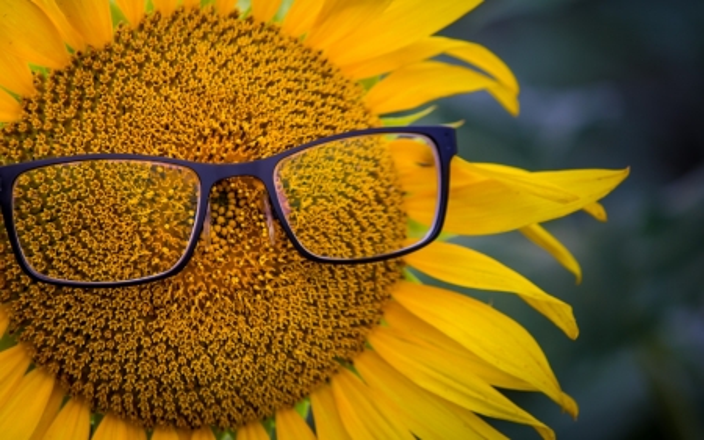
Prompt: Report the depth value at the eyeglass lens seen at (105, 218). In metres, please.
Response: roughly 0.392 metres

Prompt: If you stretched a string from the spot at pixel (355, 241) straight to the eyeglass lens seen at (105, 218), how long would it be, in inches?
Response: roughly 3.0 inches

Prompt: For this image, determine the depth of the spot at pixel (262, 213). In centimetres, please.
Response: roughly 40.5 centimetres

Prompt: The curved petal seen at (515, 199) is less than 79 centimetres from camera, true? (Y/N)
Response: Y

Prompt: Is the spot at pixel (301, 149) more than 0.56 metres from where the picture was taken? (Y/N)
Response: N

